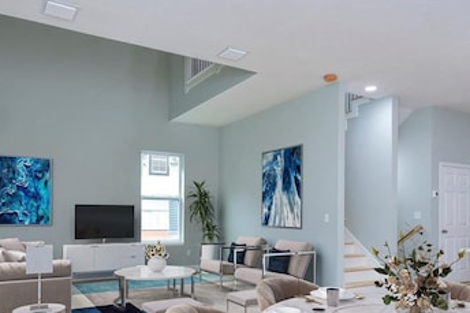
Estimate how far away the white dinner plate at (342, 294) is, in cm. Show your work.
Endpoints: (308, 295), (356, 295)
Real span ≈ 27.8 cm
Span in pixels = 356 - 308 = 48 px
Focal length ≈ 450 px
Depth = focal length * real span / span in pixels = 450 * 27.8 / 48 = 260.6 cm
